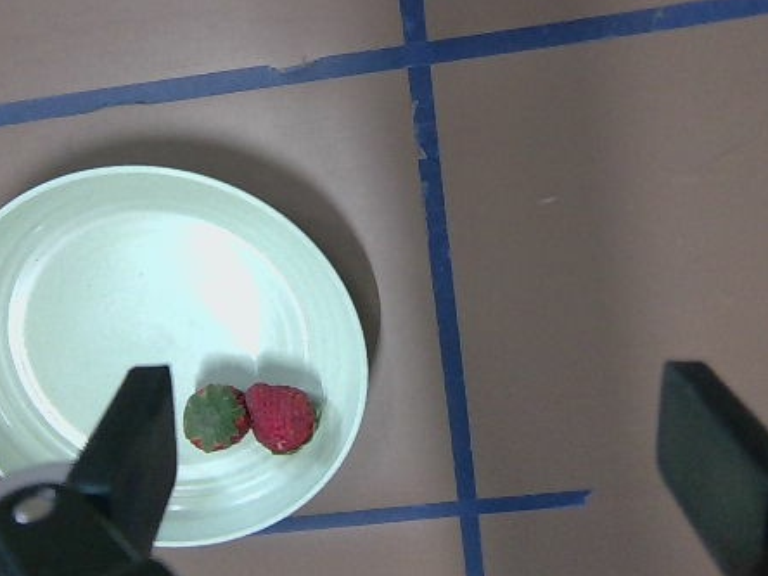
* **the strawberry near (x=282, y=412) horizontal side vs hand:** left
